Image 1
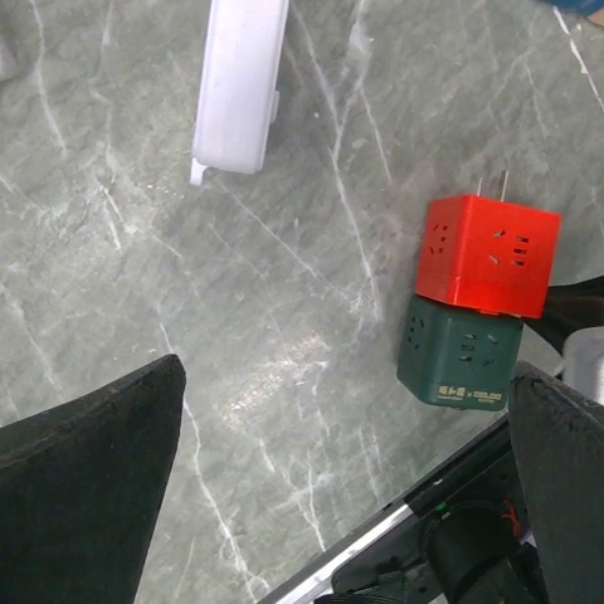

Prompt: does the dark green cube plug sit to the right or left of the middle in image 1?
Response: Right.

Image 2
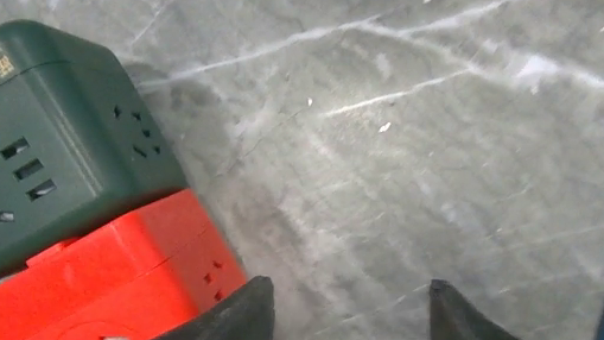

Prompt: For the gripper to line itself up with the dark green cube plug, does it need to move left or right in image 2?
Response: Left.

